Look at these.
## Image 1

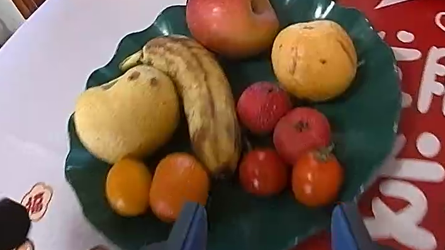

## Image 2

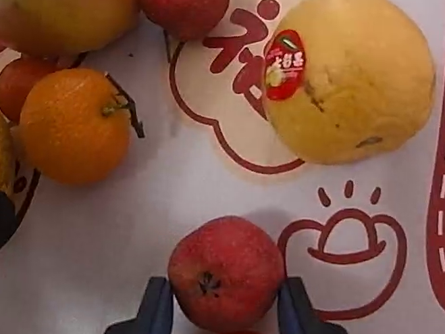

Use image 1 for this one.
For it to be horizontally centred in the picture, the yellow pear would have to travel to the right.
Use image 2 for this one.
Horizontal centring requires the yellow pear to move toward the left.
